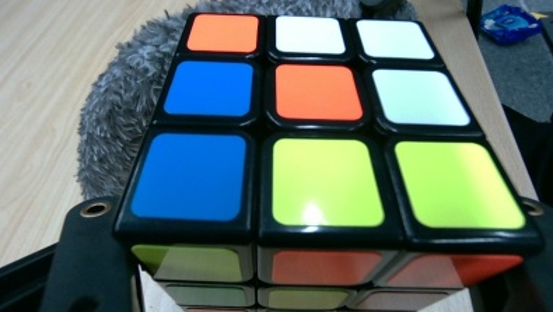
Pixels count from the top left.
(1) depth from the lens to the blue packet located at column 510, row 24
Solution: 111.8 centimeters
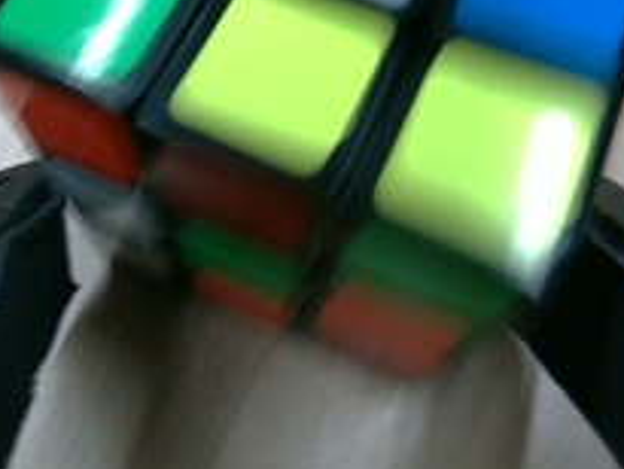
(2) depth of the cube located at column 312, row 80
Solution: 5.9 centimeters
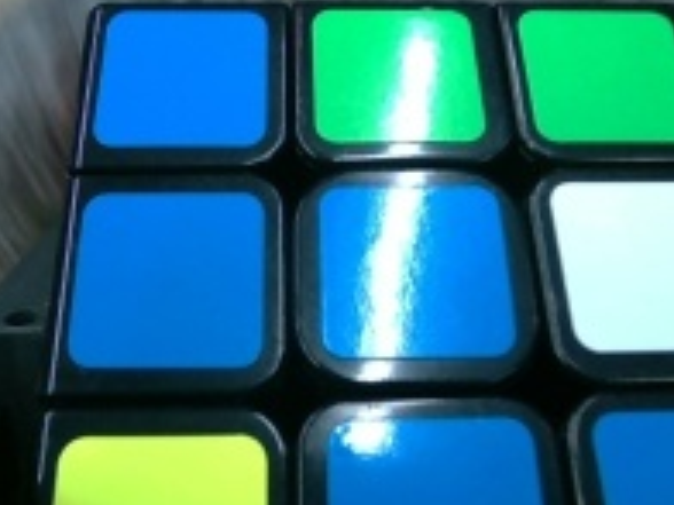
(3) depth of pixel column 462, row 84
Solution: 8.3 centimeters
